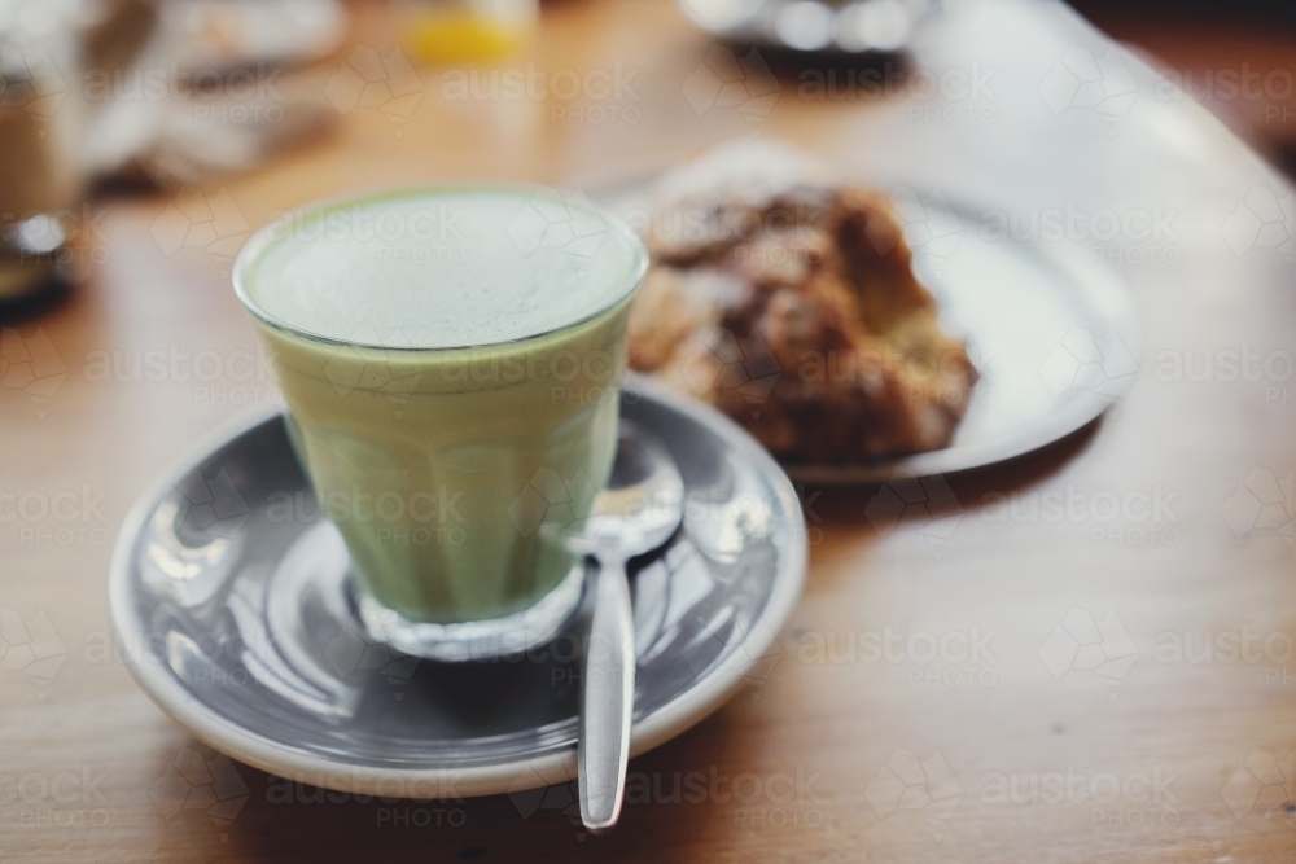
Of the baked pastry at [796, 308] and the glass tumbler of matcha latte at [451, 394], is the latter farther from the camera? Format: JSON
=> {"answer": false}
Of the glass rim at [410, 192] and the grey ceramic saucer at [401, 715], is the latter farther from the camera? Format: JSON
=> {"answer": false}
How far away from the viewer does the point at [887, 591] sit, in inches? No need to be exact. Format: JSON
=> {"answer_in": 15}
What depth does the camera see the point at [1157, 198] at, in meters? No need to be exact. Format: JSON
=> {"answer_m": 0.55}
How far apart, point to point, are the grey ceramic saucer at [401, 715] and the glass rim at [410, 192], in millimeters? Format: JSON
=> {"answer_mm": 120}
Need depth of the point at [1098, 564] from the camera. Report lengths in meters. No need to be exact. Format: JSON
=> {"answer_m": 0.38}
